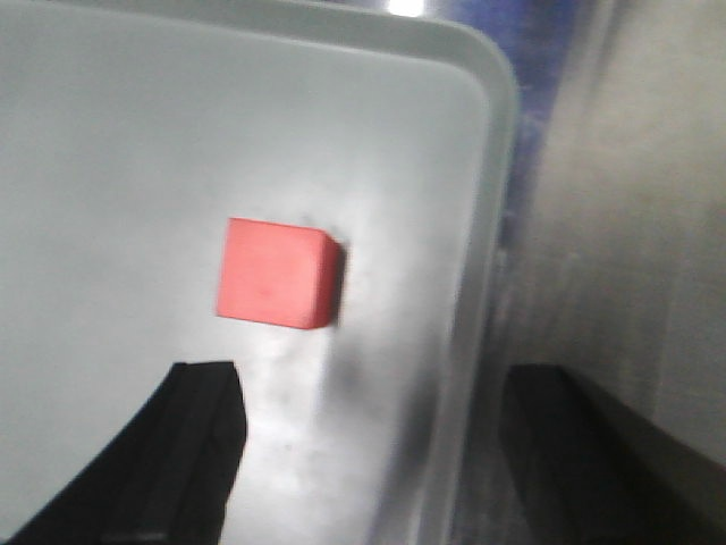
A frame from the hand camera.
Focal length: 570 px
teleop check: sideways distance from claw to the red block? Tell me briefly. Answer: From here, 2.9cm to the left.
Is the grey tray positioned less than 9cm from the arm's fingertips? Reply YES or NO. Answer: NO
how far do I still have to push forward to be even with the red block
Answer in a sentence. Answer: It's 8.4cm.
